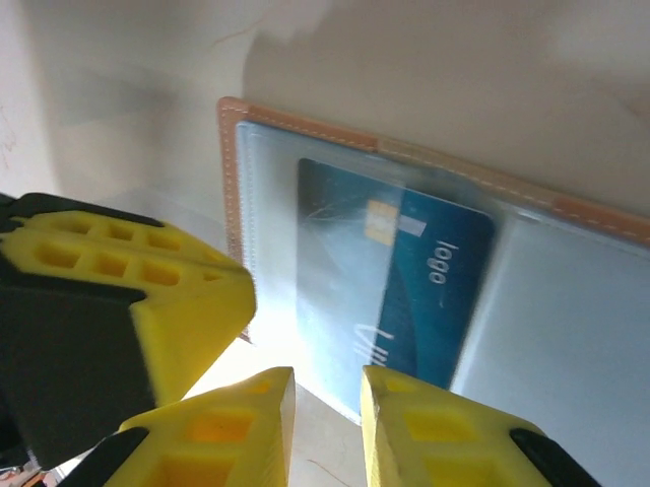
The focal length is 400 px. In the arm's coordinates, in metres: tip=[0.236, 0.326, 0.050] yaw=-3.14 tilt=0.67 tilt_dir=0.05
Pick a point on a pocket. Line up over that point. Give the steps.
Pocket: pixel (406, 269)
Going straight down, the gripper lands at: (392, 323)
Error right in the image ≈ 0.002 m
Error up in the image ≈ 0.019 m
Image right, in the arm's axes = (cos(yaw), sin(yaw)) = (cos(-3.14), sin(-3.14)) = (-1.000, -0.002)
Image up, in the arm's axes = (-sin(yaw), cos(yaw)) = (0.002, -1.000)
Move = error right · image right + error up · image up = 0.002 · (-1.000, -0.002) + 0.019 · (0.002, -1.000) = (-0.002, -0.019) m
Goal = tip + move = (0.236, 0.326) + (-0.002, -0.019) = (0.234, 0.307) m
Length of the move = √((-0.002)² + (-0.019)²) = 0.019 m
Already lined up (within 0.02 m)? 0.019 < 0.02, so yes
